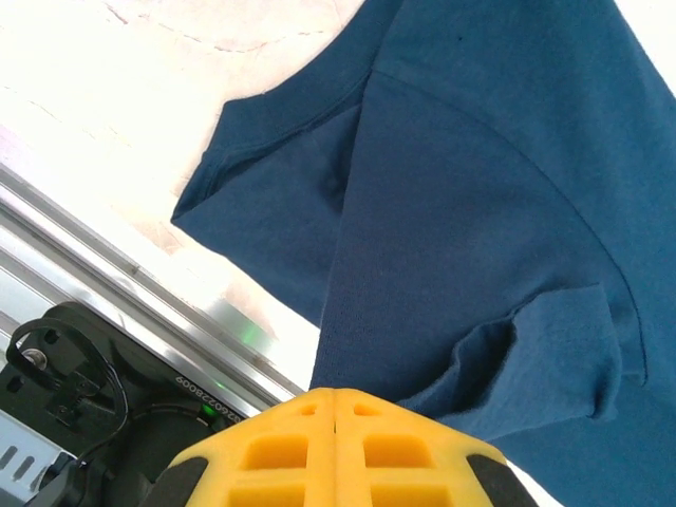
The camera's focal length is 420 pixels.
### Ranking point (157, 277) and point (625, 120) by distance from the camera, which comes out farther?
point (157, 277)

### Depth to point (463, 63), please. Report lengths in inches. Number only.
7.9

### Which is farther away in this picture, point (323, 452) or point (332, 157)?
point (332, 157)

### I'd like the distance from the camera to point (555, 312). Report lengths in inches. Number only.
8.6

